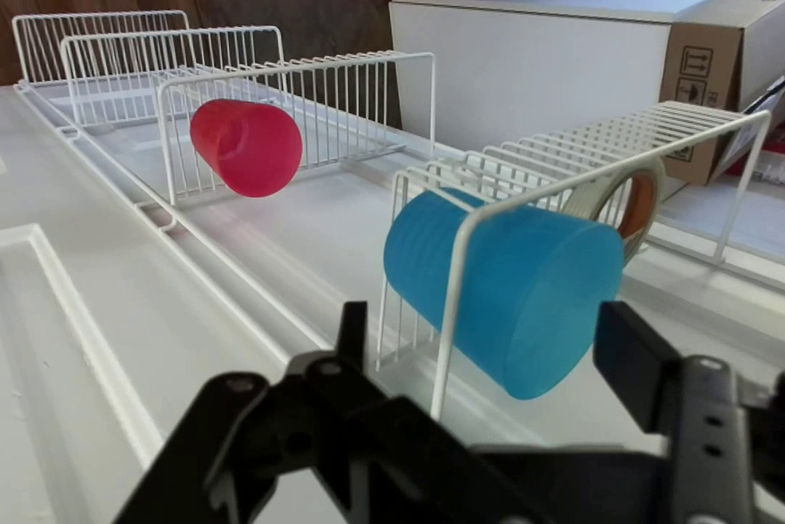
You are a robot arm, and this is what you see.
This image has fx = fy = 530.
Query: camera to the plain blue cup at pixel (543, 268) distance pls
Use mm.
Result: About 198 mm.
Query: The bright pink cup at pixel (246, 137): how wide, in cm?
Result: Best guess: 9.4 cm.
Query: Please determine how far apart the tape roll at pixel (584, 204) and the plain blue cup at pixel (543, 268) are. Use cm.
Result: It comes to 14.3 cm.
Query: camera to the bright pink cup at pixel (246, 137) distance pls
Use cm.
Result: 44.8 cm, roughly.
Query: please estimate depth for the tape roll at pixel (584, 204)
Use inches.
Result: Roughly 12.7 in.
